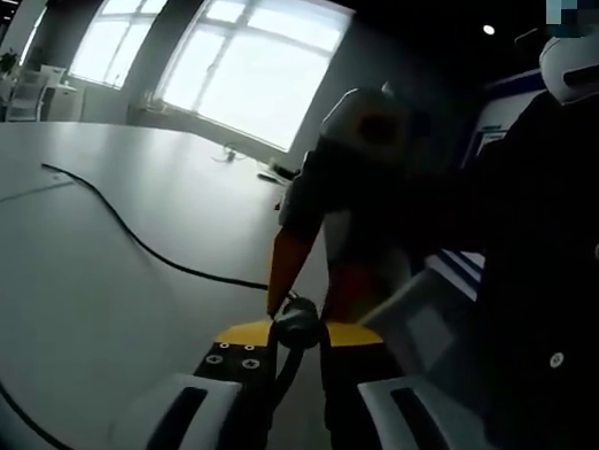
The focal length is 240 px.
the surface at <358, 72> vs the surface at <327, 138> nearer camera: The surface at <327, 138>
far object the surface at <224, 26> vs the gland seen at <296, 324>: The surface at <224, 26>
the surface at <168, 107> distance from viewpoint: 219cm
the surface at <235, 106> vs the surface at <300, 248> nearer camera: The surface at <300, 248>
the surface at <211, 109> z distance from camera: 225cm
the gland seen at <296, 324> distance from the surface at <168, 107>: 288cm
spatial distance the surface at <327, 138> to the surface at <211, 109>: 255cm
